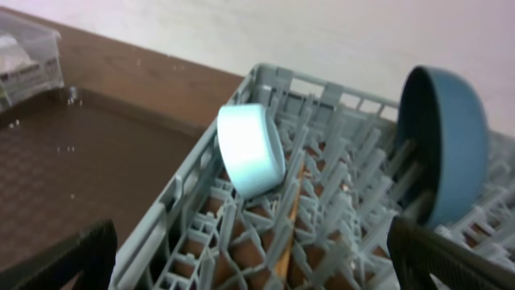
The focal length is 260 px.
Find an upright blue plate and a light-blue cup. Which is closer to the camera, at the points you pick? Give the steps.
Upright blue plate: at (442, 141), depth ~ 24.1 cm
Light-blue cup: at (251, 149), depth ~ 27.1 cm
Comparison: 24.1 < 27.1
Closer: upright blue plate
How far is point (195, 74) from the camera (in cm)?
60.7
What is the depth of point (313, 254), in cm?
30.8
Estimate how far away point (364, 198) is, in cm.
38.4
